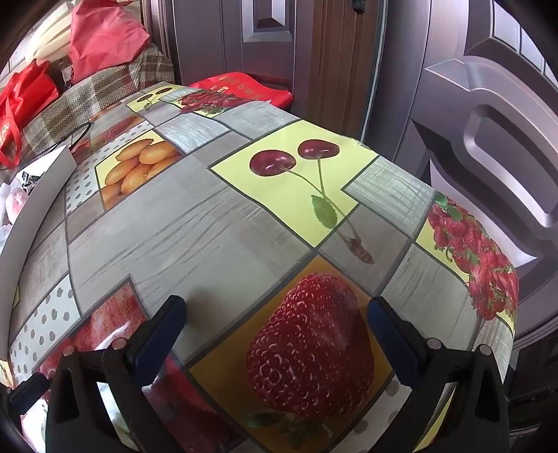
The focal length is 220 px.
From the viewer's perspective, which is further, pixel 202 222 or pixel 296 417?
pixel 202 222

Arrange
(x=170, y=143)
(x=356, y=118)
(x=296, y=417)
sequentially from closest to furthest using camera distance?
(x=296, y=417) < (x=170, y=143) < (x=356, y=118)

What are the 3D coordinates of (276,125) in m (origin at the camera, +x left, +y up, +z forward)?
(0.001, 0.120, 0.213)

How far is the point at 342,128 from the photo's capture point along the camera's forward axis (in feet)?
1.100

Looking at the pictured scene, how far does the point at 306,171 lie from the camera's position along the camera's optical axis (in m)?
0.168

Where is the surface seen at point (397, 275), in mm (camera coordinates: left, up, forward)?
(-73, -24, 116)

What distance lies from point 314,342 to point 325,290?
1.15 inches

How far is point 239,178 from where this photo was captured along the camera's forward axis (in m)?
0.167

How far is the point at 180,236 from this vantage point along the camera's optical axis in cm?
13.6

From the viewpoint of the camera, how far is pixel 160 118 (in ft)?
0.823

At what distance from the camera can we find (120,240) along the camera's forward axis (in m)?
0.134

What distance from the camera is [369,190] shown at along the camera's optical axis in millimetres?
155

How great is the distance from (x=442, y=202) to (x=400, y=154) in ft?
1.028

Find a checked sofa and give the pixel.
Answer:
(115, 87)

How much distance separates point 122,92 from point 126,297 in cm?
64.5

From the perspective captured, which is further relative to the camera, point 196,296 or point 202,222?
point 202,222

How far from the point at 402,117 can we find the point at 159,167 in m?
0.436

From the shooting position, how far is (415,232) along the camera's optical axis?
0.132 meters
